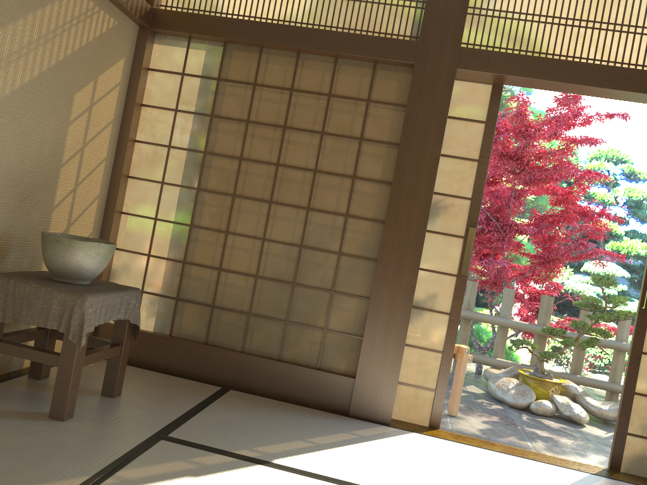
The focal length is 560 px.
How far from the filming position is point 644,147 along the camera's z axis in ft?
29.9

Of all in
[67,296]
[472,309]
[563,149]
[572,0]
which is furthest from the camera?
[472,309]

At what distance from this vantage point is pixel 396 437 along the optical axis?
3.20 m

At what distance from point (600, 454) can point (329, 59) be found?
3374 millimetres

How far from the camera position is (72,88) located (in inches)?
126

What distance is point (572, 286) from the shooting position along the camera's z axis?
30.6 ft

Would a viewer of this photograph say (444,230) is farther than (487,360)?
No

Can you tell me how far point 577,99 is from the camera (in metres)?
4.90

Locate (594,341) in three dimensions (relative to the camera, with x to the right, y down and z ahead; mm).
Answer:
(2546, 933, 5256)

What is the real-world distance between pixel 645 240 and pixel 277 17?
7.79m

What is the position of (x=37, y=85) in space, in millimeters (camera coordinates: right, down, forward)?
(-1490, -818, 2920)

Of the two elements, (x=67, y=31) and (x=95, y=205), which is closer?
(x=67, y=31)

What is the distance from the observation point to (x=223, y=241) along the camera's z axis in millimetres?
3720

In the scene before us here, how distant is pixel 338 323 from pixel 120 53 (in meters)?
2.23

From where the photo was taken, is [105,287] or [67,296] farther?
[105,287]

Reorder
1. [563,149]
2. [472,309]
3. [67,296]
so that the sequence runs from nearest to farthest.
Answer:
[67,296] < [563,149] < [472,309]

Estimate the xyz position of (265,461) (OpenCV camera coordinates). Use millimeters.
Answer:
(-264, 989, 2531)

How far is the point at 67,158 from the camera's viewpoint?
10.8ft

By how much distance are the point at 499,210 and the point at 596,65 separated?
3.41 metres

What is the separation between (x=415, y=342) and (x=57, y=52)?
2695 millimetres

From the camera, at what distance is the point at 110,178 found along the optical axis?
12.3 feet

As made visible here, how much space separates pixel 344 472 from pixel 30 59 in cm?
255

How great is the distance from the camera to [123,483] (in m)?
2.09
